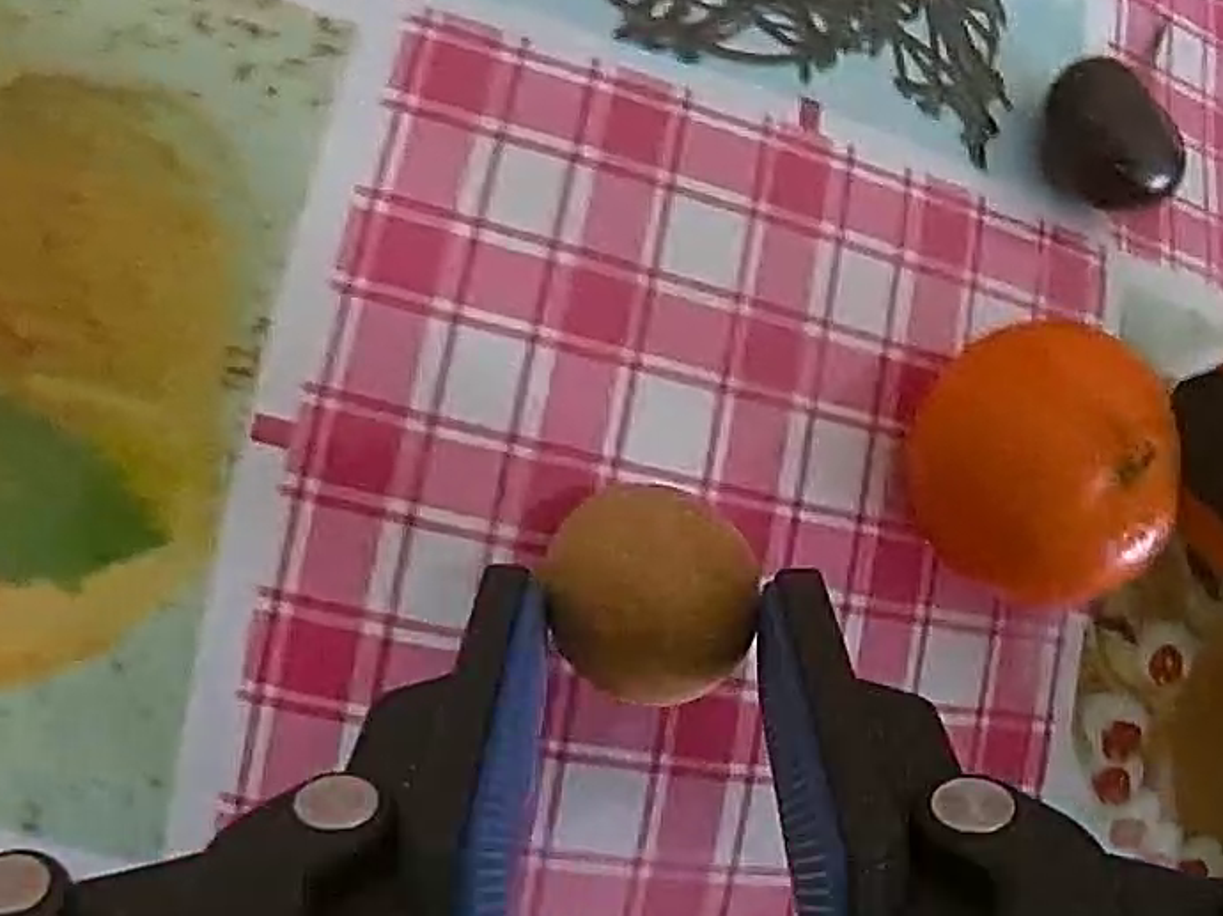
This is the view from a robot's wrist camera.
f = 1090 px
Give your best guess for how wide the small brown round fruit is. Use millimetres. 27 mm.
